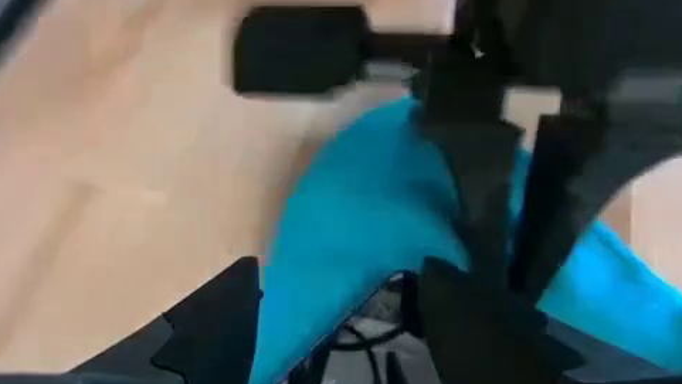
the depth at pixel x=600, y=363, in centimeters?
6.2

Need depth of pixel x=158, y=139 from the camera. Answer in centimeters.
19.1

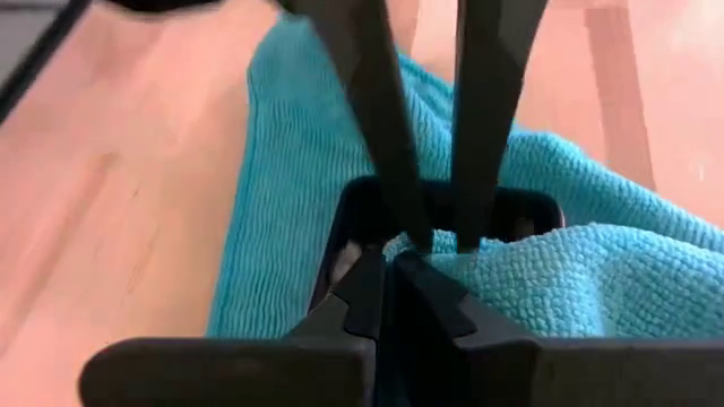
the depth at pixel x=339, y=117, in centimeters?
14.7

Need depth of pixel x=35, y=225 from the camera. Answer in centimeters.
14.8

